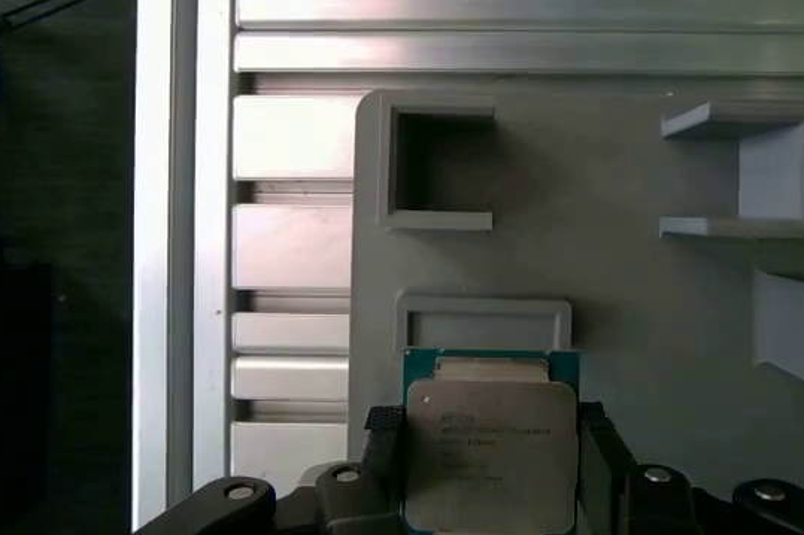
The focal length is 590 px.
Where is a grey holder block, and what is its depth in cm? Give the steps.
Location: (776, 204)
Opposite edges: (740, 235), (742, 103)
Apparent size = √((742 − 740)² + (235 − 103)²) = 132 px
Real size ≈ 3.8 cm
Depth = focal length × real size / apparent size = 590 × 3.8 / 132 = 17.0 cm
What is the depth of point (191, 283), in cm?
21.8
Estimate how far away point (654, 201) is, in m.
0.207
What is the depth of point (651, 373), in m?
0.206
